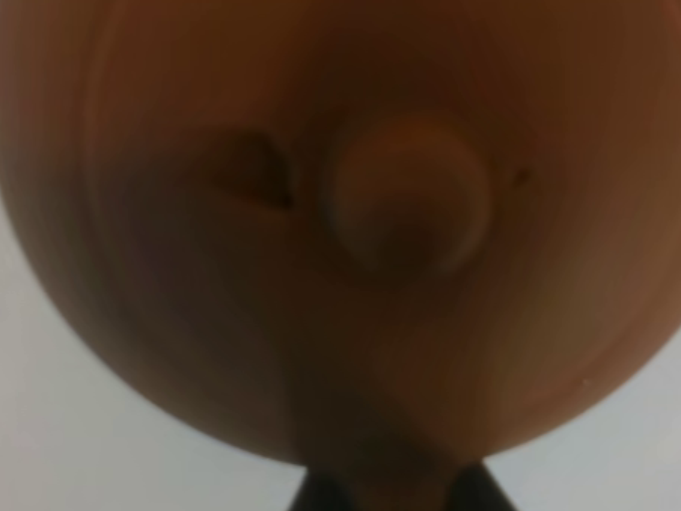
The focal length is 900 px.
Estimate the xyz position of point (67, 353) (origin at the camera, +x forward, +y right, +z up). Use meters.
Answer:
(0.182, -0.054, -0.019)

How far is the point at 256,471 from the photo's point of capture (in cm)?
19.5

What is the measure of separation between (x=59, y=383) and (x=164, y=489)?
1.31 inches

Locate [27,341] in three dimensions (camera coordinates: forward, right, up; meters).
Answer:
(0.180, -0.062, -0.017)

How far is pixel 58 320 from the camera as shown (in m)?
0.178

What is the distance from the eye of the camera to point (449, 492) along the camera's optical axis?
0.104m

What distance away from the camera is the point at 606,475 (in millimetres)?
203

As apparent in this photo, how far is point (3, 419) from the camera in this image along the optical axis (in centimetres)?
18.8

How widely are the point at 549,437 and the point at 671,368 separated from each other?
0.030 m

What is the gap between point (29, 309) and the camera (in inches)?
6.97

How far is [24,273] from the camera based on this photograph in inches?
6.82

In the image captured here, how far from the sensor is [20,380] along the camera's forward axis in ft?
0.604

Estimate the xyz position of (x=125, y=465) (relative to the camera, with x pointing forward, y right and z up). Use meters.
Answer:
(0.194, -0.046, -0.045)

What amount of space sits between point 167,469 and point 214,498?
0.012 meters

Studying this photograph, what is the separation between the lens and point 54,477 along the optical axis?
0.194m
